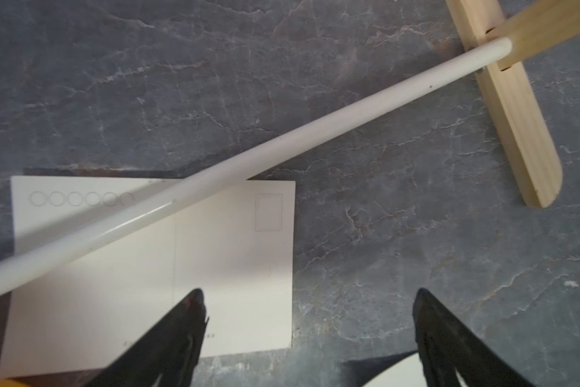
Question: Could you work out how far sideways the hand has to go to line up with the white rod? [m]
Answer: Left by 0.127 m

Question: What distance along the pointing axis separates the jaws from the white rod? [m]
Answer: 0.014 m

